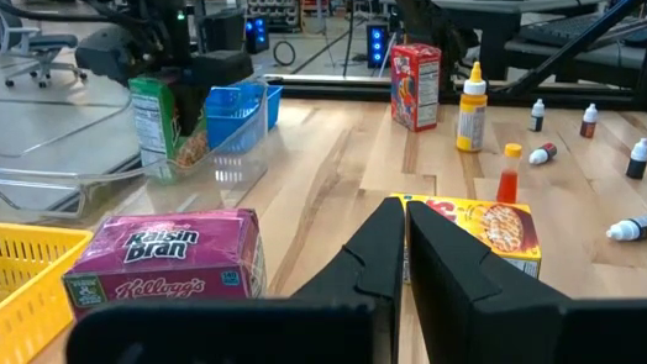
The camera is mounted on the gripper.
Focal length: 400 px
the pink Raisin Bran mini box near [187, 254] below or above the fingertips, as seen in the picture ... below
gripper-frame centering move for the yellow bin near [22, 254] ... 29.8 cm left, then 14.2 cm down
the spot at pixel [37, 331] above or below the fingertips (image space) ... below
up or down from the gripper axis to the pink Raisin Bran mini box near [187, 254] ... down
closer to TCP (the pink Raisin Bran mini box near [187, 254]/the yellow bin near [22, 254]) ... pink Raisin Bran mini box
